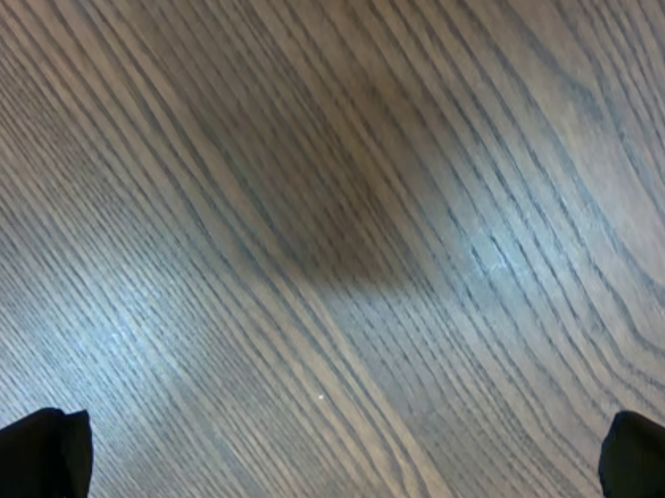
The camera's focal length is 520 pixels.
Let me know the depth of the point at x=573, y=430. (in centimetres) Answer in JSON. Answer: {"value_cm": 21.5}
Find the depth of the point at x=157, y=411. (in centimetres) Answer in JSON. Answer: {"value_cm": 22.1}
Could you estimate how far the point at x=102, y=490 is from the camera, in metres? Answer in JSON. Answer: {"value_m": 0.232}
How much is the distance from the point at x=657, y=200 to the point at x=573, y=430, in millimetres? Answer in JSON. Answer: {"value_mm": 99}
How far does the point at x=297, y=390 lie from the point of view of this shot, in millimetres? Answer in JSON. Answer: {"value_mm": 216}
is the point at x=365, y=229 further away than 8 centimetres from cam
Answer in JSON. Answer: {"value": true}
